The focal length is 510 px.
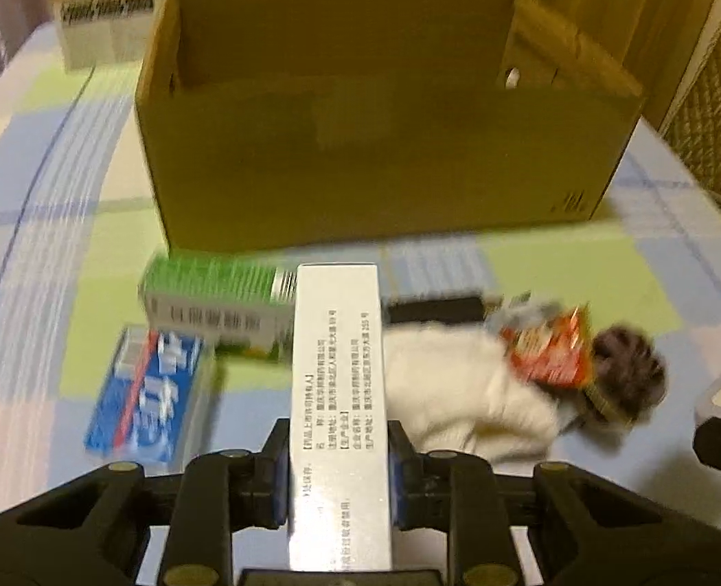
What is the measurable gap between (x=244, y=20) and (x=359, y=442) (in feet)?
1.331

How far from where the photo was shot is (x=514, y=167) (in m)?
0.333

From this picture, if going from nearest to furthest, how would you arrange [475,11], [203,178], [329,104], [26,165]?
[329,104]
[203,178]
[26,165]
[475,11]

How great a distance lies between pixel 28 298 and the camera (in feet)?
0.998

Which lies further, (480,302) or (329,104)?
(480,302)

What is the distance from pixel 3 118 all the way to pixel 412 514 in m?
0.576

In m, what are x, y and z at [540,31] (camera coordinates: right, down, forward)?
(0.167, -0.240, 0.406)

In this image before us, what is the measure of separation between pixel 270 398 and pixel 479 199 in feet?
0.649

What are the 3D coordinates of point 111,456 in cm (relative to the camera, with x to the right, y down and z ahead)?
(-11.8, 7.8, 21.5)

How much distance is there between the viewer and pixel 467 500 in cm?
8.4

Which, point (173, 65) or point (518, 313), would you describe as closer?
point (518, 313)

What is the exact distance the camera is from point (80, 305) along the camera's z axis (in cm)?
30.5

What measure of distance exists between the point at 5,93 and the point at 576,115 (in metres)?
0.600

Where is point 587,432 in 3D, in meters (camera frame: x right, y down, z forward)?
(0.138, 0.083, 0.281)

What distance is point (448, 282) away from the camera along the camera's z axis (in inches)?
13.74

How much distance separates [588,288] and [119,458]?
330 millimetres

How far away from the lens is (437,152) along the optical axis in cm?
30.9

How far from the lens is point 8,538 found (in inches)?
2.23

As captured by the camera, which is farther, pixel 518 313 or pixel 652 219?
pixel 652 219

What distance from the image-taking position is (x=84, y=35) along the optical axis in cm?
46.5

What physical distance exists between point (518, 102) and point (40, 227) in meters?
0.359

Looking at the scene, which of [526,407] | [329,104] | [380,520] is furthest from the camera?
[329,104]

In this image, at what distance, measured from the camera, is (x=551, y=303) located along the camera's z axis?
1.021 feet
